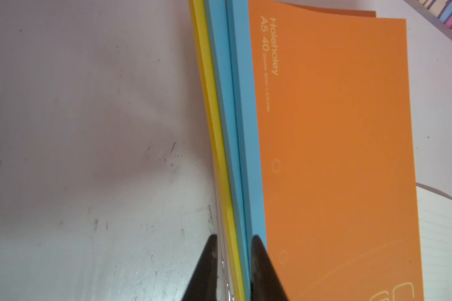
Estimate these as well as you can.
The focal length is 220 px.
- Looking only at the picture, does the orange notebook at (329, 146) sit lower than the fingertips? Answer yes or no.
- no
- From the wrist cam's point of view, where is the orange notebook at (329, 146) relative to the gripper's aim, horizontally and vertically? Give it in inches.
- 2.4 inches right and 0.5 inches up
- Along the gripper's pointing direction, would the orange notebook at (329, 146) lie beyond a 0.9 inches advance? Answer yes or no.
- yes
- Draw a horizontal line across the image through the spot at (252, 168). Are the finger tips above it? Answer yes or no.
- no
